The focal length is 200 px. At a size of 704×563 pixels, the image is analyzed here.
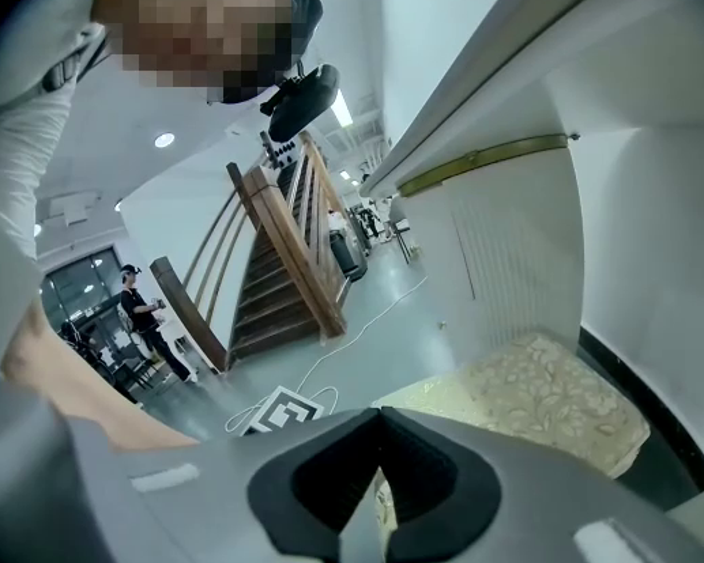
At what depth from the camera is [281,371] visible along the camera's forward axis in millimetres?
1459

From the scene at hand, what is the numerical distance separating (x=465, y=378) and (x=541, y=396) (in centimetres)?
12.4

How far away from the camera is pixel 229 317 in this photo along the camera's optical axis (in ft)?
7.849

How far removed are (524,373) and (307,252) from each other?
142.2 centimetres

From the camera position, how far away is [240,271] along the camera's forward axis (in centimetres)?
283.9

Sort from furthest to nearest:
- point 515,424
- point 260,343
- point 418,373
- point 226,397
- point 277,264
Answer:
1. point 277,264
2. point 260,343
3. point 226,397
4. point 418,373
5. point 515,424

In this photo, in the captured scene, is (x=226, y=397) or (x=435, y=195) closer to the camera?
(x=435, y=195)

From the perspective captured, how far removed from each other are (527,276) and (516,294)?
0.039 metres

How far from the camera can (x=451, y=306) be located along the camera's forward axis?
16.95 inches

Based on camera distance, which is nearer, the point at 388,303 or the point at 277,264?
the point at 388,303

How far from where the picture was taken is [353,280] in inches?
115.75

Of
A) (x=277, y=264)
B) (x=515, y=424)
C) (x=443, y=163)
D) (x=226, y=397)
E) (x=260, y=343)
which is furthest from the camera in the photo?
(x=277, y=264)

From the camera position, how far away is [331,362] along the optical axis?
4.195ft

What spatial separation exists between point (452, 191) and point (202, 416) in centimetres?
213.4

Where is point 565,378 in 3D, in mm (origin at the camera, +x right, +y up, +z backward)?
(309, -136, -185)

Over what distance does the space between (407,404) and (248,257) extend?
10.837 ft

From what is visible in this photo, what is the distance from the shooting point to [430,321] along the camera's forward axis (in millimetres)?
1184

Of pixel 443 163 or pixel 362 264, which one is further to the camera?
pixel 362 264

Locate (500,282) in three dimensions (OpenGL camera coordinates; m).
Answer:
(0.262, 0.004, -0.311)

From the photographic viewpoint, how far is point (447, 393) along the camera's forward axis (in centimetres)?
27.8

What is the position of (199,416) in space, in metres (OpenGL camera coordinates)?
(-1.315, -1.075, -1.322)

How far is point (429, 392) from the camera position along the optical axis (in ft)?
0.969

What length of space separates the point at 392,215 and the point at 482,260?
2248mm
